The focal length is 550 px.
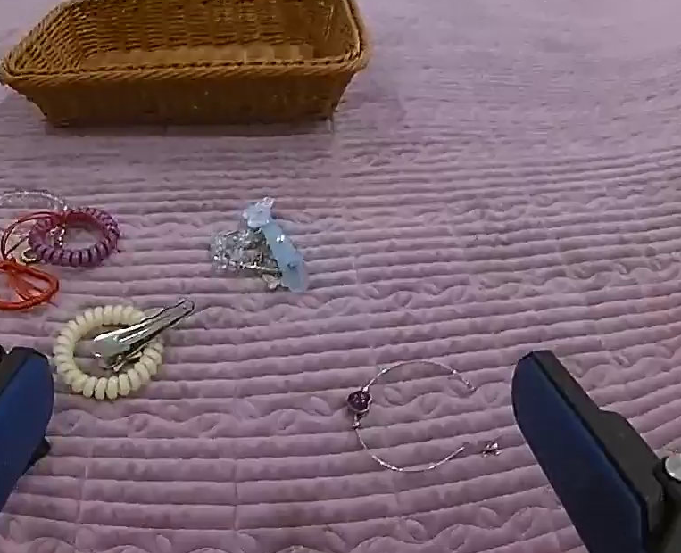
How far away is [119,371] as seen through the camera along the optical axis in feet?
0.81

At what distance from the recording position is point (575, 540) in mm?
202

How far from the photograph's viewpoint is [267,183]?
1.159 ft

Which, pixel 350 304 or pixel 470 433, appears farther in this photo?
pixel 350 304

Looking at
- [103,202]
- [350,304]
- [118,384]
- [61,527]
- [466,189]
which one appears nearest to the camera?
[61,527]

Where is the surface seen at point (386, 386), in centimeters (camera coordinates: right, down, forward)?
(2.2, 5.2, 25.7)

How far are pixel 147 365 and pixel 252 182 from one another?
0.15 meters

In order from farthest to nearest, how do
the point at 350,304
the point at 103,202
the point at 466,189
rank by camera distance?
the point at 466,189
the point at 103,202
the point at 350,304

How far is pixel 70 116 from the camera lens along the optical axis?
1.247 ft

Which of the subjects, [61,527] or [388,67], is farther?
[388,67]

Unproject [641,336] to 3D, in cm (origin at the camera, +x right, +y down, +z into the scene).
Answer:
(17.1, 3.9, 27.9)

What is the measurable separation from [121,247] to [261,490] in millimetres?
169

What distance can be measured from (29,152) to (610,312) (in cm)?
41.9

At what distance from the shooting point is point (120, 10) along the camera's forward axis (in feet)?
1.51

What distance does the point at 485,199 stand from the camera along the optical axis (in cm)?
35.5

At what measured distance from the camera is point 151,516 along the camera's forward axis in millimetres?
201

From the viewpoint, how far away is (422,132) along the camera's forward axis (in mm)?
409

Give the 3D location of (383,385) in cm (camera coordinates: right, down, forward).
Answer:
(2.1, 5.2, 25.6)

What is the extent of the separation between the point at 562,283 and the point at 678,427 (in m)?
0.11

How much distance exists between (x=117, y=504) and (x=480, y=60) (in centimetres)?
50.0

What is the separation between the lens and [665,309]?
29.2 centimetres

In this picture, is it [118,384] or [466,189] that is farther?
[466,189]

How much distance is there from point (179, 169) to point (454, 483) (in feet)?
0.87
